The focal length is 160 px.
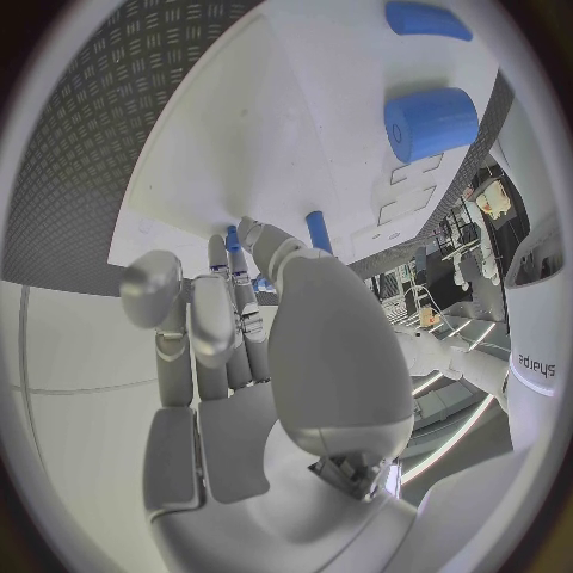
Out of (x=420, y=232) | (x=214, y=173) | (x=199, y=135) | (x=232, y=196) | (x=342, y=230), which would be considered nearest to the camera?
(x=199, y=135)

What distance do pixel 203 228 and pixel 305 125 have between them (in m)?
0.108

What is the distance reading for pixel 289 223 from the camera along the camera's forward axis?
16.7cm

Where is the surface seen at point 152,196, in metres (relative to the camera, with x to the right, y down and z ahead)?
(-0.089, -0.050, 0.084)

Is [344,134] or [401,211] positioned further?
[401,211]

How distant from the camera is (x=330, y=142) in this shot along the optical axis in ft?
0.290

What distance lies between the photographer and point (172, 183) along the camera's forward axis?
8.3 centimetres

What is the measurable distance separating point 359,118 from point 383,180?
6.8 cm

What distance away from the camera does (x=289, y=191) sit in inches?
4.93

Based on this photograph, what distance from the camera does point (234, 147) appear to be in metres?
0.079

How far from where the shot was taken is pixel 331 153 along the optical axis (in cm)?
9.6

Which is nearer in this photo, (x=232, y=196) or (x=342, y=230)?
(x=232, y=196)

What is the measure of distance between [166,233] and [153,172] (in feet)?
0.251

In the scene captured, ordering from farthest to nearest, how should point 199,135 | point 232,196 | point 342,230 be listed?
point 342,230 > point 232,196 > point 199,135

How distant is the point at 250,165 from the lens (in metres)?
0.094

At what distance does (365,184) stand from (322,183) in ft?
0.155

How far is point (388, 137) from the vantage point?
0.254 ft

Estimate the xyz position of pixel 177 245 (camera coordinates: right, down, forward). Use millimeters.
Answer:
(-115, -36, 155)

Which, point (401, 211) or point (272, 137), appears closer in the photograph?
point (272, 137)

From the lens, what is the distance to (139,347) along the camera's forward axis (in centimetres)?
77.0

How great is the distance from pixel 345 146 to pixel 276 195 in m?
0.063

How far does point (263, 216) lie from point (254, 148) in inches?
2.52

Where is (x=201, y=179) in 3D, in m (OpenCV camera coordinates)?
(-0.053, -0.057, 0.091)
